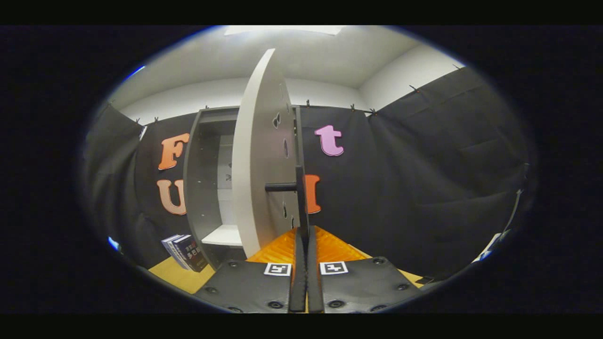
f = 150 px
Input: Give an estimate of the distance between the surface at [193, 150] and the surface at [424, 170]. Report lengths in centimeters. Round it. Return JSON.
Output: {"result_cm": 124}
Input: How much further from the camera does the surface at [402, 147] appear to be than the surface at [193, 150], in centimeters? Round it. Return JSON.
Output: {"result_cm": 52}
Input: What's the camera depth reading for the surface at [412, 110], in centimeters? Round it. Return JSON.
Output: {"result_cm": 83}
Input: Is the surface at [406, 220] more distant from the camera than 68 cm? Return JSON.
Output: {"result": true}
